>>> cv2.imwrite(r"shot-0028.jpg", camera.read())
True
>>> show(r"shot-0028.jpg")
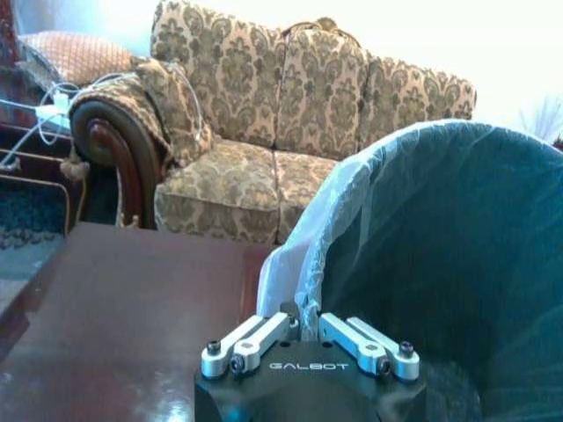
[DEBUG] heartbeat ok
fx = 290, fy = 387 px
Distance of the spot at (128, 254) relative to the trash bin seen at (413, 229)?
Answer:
Roughly 27 inches in a straight line.
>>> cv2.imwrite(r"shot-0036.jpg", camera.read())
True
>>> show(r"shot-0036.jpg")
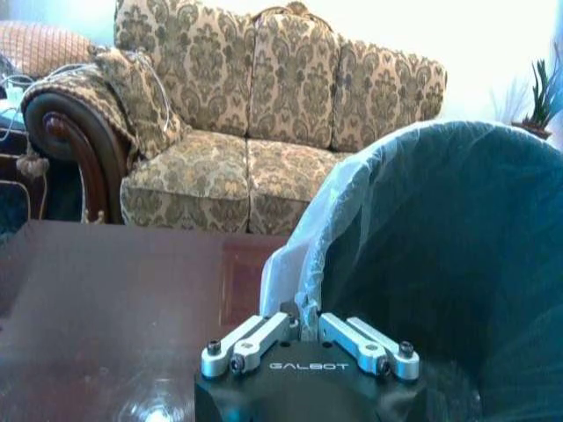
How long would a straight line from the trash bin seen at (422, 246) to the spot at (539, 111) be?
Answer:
Around 105 inches.
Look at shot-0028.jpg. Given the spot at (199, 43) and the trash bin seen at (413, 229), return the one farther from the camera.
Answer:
Probably the spot at (199, 43).
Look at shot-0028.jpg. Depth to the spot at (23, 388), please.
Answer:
Roughly 17 inches from the viewpoint.
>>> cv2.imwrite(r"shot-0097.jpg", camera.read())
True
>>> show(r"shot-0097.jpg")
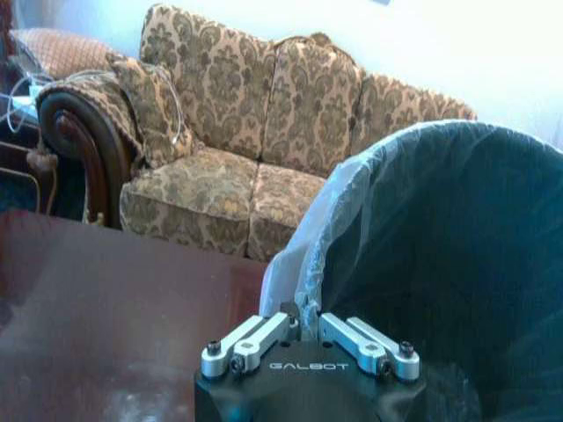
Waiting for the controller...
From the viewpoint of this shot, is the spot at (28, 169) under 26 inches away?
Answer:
No
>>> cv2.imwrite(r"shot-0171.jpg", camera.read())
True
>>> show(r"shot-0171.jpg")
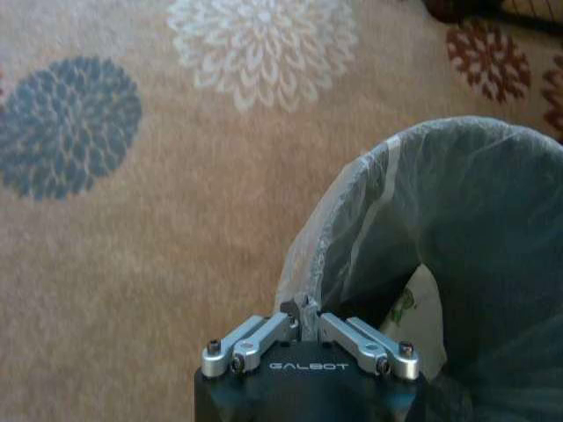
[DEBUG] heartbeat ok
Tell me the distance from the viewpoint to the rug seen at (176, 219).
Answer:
I'd say 20 inches.
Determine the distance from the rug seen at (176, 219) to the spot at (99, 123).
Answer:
Somewhere around 9 inches.
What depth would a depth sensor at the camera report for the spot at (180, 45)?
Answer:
The camera is 25 inches from the spot at (180, 45).
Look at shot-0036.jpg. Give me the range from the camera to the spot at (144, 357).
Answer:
About 20 inches.
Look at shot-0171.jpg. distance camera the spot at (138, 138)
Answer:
Close to 22 inches.
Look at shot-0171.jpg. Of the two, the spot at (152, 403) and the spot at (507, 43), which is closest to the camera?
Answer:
The spot at (152, 403) is closer.
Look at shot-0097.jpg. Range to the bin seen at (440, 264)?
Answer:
That's 12 inches.
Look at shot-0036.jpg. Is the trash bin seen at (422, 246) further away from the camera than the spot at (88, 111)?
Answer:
No
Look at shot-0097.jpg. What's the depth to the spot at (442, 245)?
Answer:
Estimated at 11 inches.
